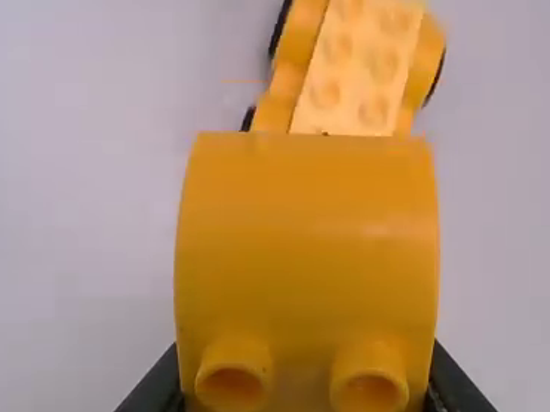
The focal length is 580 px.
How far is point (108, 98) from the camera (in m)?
0.208
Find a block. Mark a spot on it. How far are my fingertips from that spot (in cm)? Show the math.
Where the fingertips would meet: at (307, 369), depth ≈ 9.5 cm
Block: at (307, 268), depth ≈ 7.2 cm
Forward = object depth - fingertip depth = 7.2 - 9.5 = -2.3 cm
Right of the fingertips ≈ 0.0 cm
Down from the fingertips ≈ -2.1 cm
Distance = sqrt(forward^2 + right^2 + down^2) = sqrt((-2.3)^2 + 0.0^2 + (-2.1)^2) = 3.1 cm
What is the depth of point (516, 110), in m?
0.241
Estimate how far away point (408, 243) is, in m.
0.073
